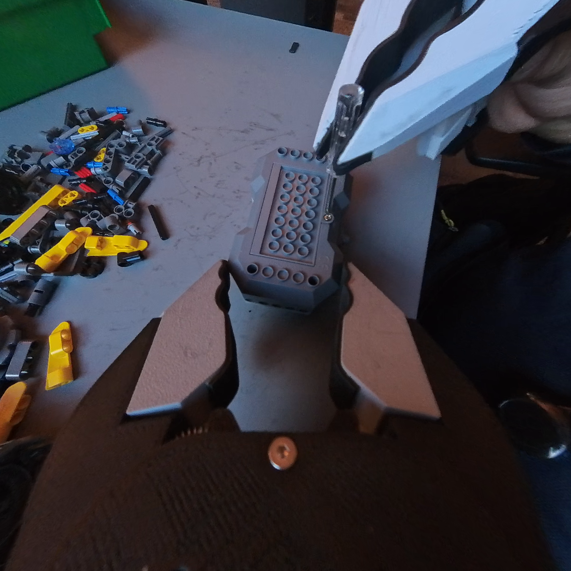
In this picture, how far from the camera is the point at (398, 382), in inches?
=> 2.7in
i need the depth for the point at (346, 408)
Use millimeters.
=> 73mm
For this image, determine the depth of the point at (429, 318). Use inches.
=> 8.3in
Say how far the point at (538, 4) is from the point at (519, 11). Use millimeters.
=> 5mm
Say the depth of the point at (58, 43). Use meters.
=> 0.203m
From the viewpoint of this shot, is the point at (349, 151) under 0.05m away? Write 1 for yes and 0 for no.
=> 0
